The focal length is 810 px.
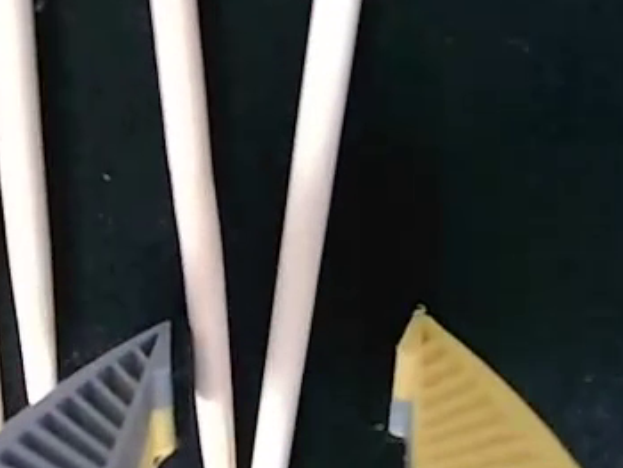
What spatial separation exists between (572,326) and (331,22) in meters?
0.06

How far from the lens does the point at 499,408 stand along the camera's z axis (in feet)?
0.34

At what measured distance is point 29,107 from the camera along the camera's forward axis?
10.1cm

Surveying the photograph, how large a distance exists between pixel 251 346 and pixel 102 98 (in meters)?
0.04

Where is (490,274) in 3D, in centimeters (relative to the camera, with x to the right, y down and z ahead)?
(2.5, 0.6, 11.8)

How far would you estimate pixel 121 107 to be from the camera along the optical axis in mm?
103

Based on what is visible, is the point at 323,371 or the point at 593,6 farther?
the point at 323,371

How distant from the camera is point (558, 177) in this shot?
0.11 metres

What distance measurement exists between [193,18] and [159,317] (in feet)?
0.14

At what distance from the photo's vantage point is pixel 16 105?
100 mm

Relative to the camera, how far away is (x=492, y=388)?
10.8 centimetres

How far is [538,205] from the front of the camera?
0.11 m

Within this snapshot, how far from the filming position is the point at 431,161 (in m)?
0.11

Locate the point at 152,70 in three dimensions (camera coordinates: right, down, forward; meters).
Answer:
(-0.020, -0.021, 0.102)

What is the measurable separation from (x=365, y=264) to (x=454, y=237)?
0.01 metres

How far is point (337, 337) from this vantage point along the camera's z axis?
0.396 feet

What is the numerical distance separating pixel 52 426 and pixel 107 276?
0.02 metres

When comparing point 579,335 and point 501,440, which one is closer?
point 501,440

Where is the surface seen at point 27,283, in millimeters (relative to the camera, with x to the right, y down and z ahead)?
(-40, 7, 111)

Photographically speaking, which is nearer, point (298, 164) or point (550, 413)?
point (298, 164)

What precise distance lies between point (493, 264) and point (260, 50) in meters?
0.04
